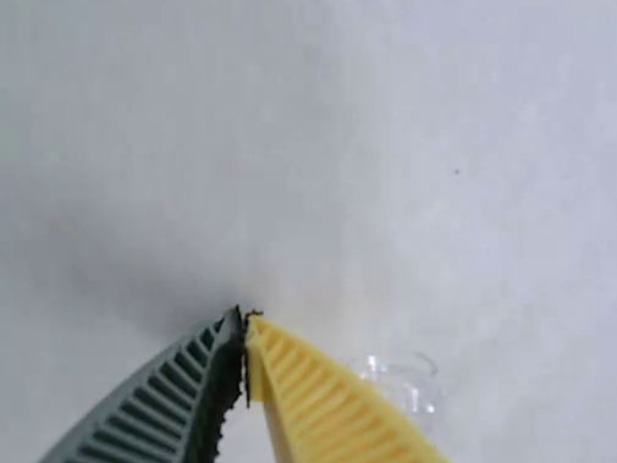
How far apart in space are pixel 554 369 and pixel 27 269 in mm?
128

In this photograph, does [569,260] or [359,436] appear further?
[569,260]

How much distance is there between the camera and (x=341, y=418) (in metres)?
0.098

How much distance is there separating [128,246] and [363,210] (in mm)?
54

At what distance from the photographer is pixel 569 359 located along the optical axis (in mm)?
142

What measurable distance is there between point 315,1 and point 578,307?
9.7 cm

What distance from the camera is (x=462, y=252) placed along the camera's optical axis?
13.4cm

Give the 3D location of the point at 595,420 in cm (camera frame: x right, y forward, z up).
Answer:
(7.4, 14.5, -4.9)

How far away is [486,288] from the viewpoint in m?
0.136

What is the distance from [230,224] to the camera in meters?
0.125

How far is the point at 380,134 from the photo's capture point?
12.8cm

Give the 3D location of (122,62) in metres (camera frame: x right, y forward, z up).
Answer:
(-0.040, 0.118, 0.036)

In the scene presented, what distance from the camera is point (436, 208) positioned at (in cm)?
13.2

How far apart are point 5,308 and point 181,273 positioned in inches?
1.54

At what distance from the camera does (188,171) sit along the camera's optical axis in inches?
4.82

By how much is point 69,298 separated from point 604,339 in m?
0.131

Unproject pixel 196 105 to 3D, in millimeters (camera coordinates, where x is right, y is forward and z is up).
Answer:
(-25, 121, 28)

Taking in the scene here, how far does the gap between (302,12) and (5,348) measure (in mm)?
100

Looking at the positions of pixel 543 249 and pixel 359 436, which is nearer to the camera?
pixel 359 436

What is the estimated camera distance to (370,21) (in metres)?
0.125
